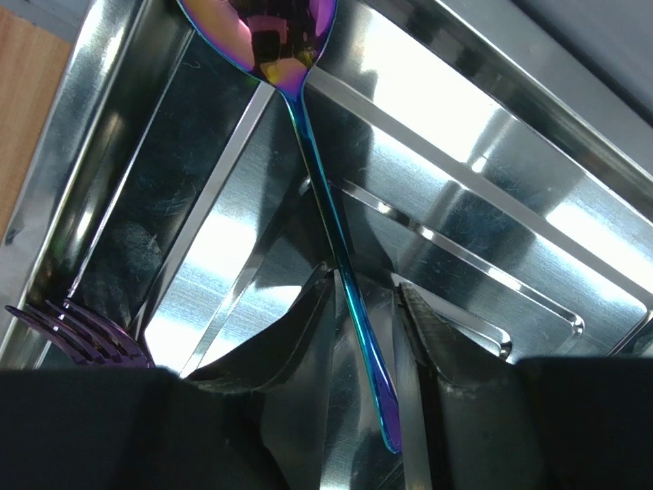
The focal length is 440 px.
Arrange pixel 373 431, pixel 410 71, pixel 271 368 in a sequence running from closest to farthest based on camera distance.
pixel 271 368
pixel 410 71
pixel 373 431

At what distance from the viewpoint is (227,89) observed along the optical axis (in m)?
0.124

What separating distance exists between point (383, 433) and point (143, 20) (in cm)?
17.1

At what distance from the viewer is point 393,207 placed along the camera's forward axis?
0.466 feet

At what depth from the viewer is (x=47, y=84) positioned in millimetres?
123

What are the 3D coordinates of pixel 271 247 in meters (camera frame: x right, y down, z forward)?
(-0.018, 0.001, 0.147)

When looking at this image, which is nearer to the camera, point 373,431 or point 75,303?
point 75,303

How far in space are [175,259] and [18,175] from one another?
4.9 centimetres

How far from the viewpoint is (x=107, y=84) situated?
118 millimetres

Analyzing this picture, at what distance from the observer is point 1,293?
5.54 inches

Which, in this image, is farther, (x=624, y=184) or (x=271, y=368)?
(x=624, y=184)

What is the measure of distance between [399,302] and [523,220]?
56 millimetres

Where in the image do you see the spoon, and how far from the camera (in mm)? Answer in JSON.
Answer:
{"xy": [328, 194], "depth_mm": 138}

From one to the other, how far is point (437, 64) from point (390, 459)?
0.167 metres

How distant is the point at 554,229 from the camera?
149 mm

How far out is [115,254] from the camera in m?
0.144

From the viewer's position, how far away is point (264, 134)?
0.130m

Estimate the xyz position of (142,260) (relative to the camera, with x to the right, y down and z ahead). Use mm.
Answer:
(-59, 5, 146)
